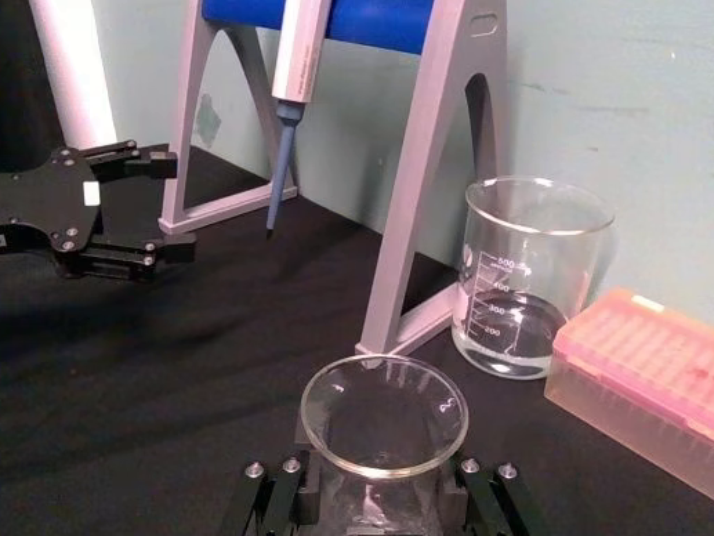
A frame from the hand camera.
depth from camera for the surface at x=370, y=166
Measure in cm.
~54.8 cm

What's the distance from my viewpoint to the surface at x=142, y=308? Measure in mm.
~434 mm

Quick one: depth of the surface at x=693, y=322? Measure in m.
~0.352 m

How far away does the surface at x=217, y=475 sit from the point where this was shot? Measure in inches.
~11.8 in

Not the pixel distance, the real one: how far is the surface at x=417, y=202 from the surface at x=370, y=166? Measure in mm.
~220 mm

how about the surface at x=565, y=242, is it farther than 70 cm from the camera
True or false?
false

